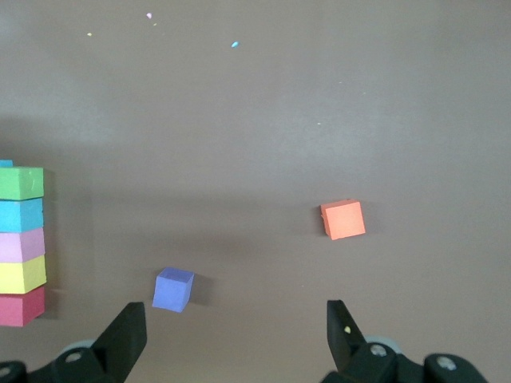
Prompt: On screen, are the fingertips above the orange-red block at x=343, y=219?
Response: nope

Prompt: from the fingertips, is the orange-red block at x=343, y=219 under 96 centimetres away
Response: yep

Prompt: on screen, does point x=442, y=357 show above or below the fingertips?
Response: below

